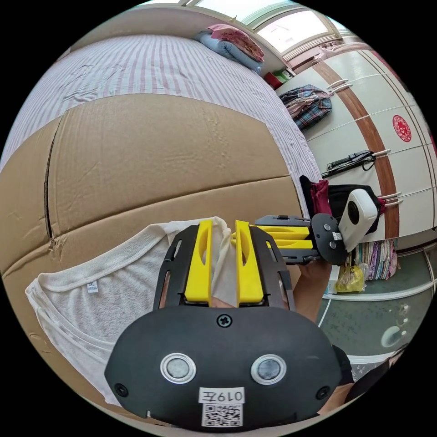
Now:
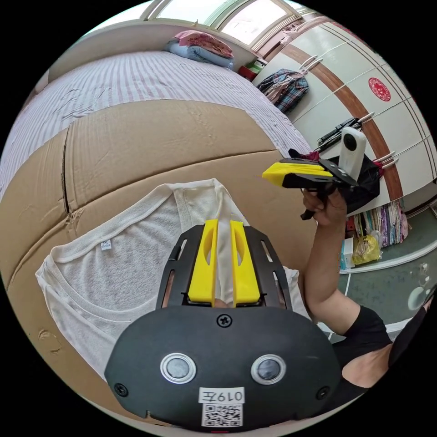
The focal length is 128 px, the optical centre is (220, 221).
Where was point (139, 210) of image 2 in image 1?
[127, 251]
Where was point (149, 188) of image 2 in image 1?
[140, 223]
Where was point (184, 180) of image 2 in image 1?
[183, 217]
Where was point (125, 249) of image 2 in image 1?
[113, 292]
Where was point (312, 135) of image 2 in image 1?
[324, 159]
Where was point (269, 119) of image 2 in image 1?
[287, 137]
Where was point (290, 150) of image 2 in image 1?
[301, 177]
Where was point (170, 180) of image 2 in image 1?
[167, 216]
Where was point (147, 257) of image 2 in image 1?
[135, 302]
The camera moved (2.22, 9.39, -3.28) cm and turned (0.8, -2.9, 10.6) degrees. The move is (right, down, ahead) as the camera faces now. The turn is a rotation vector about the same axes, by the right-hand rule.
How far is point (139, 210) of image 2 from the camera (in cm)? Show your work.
In image 1: (127, 251)
Lens distortion: too large to triangulate
Depth by eye ~ 20.4 cm
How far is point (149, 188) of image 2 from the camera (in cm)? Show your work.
In image 1: (140, 223)
Lens distortion: too large to triangulate
Depth by eye ~ 22.7 cm
